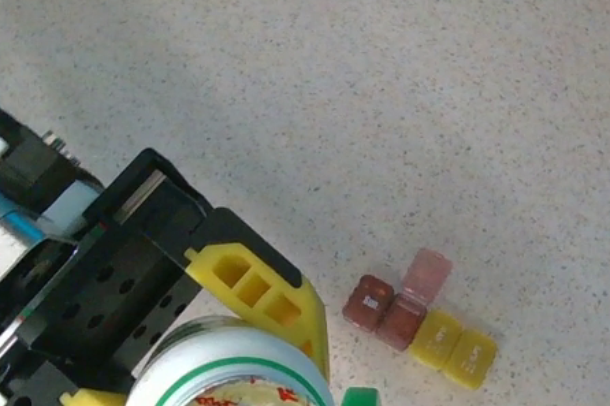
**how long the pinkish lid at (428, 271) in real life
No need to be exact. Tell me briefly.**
Measured end to end, the pinkish lid at (428, 271) is approximately 40 mm.

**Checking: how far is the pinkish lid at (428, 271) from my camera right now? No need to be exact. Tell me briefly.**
Measured from the camera, the pinkish lid at (428, 271) is 404 mm away.

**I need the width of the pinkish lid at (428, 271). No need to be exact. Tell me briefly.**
Edge to edge, the pinkish lid at (428, 271) spans 27 mm.

